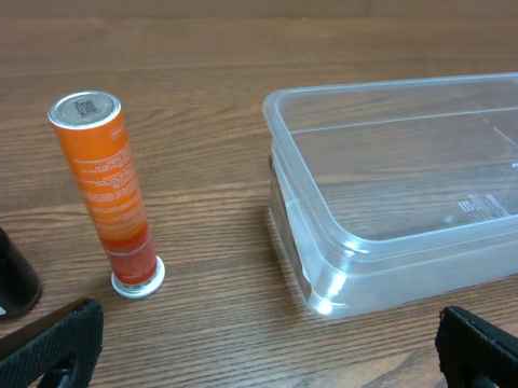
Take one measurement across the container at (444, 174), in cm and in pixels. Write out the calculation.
Physical span ≈ 15.8 cm
Edge pixels: (436, 79), (451, 288)
Span in the image = √((451 - 436)² + (288 - 79)²) = 210 px
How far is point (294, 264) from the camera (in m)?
0.244
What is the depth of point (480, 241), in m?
0.193
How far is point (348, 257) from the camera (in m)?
0.173
